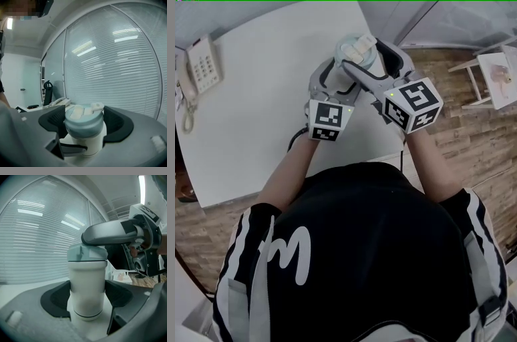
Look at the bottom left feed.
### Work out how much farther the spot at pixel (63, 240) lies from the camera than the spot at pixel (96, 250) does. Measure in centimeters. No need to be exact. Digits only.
39

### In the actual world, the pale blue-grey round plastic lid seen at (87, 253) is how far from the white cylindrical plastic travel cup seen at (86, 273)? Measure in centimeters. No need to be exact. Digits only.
3

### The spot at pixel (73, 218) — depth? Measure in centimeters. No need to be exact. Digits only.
52

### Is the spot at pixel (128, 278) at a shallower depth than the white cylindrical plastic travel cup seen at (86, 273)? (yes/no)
No.

